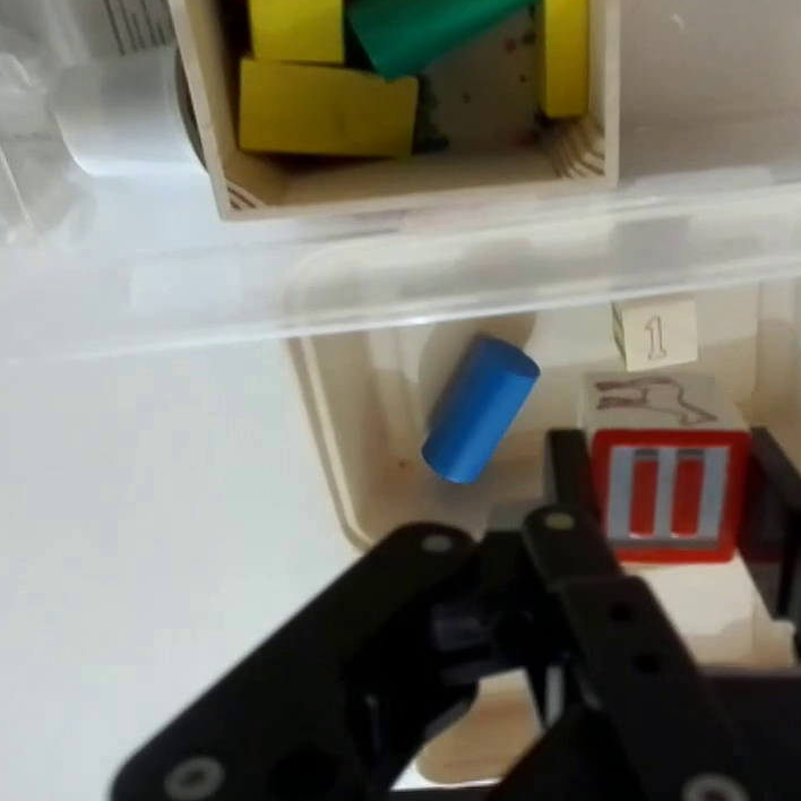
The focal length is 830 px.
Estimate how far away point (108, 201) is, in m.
0.33
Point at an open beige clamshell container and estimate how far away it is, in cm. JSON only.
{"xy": [389, 499], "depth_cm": 39.1}
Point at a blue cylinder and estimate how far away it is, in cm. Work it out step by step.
Location: (482, 408)
Edge pixels: (440, 477), (510, 342)
Size in pixels = sqrt((510 - 440)**2 + (477 - 342)**2) = 152 px
Actual size ~ 7.0 cm
Depth = focal length * actual size / size in pixels = 830 * 7.0 / 152 = 38.2 cm
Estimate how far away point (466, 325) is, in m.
0.37
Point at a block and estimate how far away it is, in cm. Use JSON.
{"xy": [670, 494], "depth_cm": 15.7}
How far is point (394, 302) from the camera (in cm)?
31.2
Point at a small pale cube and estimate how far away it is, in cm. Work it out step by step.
Location: (661, 335)
Edge pixels: (615, 337), (697, 330)
Size in pixels = sqrt((697 - 615)**2 + (337 - 330)**2) = 82 px
Actual size ~ 3.9 cm
Depth = focal length * actual size / size in pixels = 830 * 3.9 / 82 = 39.5 cm
